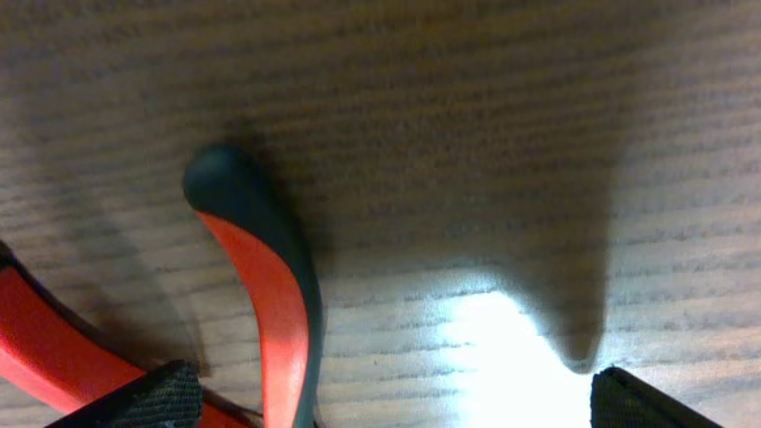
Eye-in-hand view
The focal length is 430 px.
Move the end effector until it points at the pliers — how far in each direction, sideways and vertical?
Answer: 7.3 cm left, 1.3 cm up.
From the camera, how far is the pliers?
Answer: About 8.7 cm.
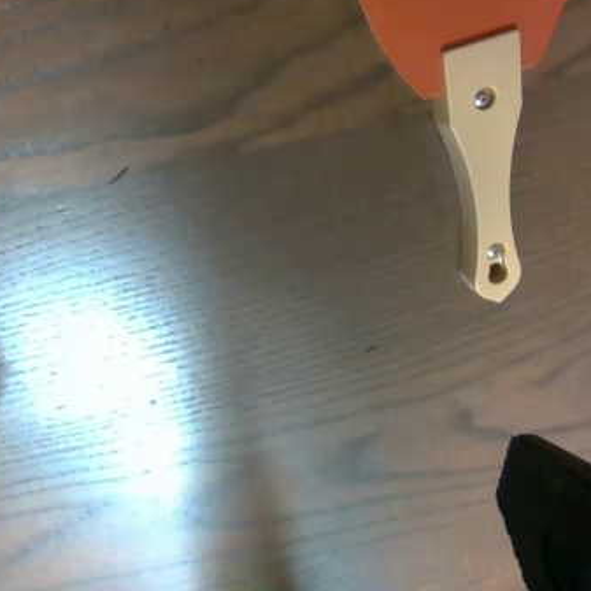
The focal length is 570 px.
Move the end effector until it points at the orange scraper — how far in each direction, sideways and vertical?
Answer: 9.5 cm right, 7.2 cm up.
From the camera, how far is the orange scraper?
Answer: About 22.9 cm.
